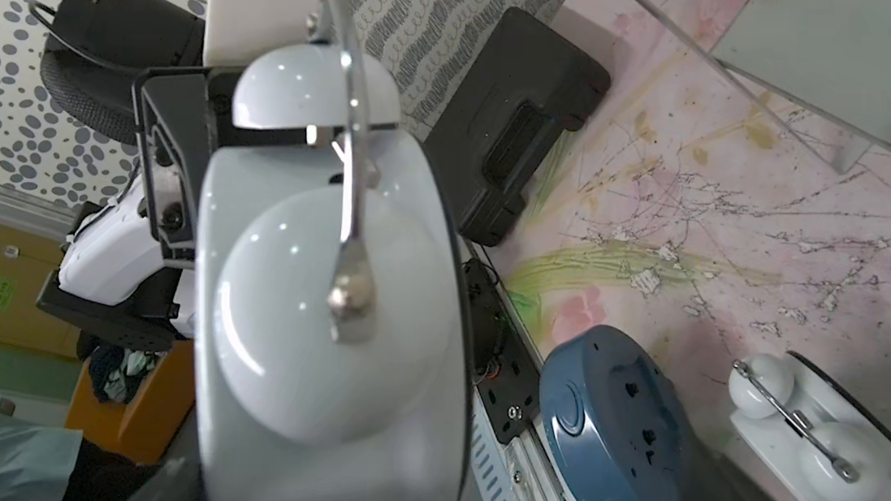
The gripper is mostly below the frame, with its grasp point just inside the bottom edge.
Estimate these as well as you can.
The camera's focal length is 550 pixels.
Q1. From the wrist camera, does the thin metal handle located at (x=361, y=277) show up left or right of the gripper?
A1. left

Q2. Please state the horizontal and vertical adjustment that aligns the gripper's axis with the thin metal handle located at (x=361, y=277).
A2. left: 1.2 cm; up: 3.7 cm

